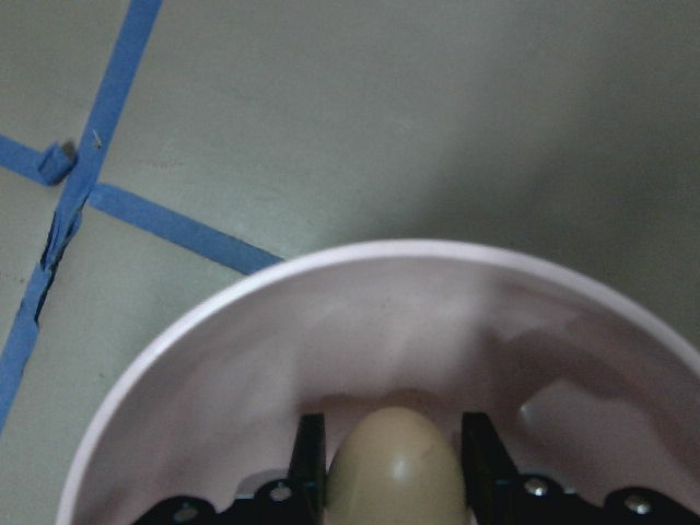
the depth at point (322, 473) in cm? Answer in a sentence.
That's 13.4cm.
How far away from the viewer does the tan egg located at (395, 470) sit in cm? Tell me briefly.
13.0cm, roughly.
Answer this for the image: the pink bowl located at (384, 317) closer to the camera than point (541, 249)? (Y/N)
Y
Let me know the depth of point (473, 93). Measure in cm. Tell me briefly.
16.3cm.
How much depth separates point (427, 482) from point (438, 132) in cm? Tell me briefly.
Close to 3.6cm.
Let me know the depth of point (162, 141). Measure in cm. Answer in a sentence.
I'd say 17.1cm.
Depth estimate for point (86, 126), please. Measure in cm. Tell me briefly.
Roughly 17.2cm.
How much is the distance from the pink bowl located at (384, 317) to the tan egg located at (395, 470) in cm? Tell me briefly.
roughly 4.0cm
